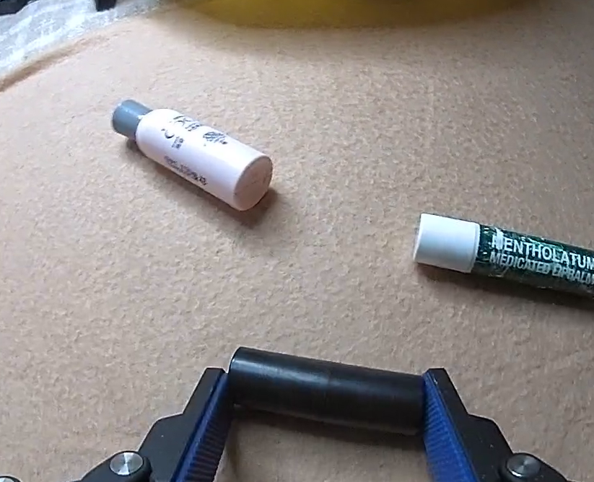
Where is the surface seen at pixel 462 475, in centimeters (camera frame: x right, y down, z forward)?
(3.2, 4.5, 7.3)

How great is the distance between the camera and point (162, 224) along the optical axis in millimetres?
156

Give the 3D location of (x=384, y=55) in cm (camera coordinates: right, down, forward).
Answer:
(3.8, -8.4, 18.7)

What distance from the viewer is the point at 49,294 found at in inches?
5.81

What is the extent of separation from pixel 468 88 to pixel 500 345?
111 mm

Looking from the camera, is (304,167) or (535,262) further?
(304,167)

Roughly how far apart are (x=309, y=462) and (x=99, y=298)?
3.53 inches

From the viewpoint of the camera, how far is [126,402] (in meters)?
0.13

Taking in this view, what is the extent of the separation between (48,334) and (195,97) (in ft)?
0.37

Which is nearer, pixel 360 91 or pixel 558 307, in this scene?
pixel 558 307

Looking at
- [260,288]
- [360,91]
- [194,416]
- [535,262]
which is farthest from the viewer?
[360,91]

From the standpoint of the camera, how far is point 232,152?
14.2 cm

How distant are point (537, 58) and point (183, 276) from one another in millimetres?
188

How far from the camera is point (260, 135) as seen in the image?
0.558 ft

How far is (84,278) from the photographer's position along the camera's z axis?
0.15 meters

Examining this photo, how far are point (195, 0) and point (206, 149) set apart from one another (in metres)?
0.14

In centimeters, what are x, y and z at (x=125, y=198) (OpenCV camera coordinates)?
(-6.6, -1.7, 16.3)

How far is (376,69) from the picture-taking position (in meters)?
0.18

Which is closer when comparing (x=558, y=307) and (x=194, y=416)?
(x=194, y=416)

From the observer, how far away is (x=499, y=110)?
16.7 centimetres

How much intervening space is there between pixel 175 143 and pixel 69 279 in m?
0.06

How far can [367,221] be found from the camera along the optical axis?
0.487 ft

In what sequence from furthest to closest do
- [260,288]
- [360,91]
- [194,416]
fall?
[360,91] > [260,288] > [194,416]
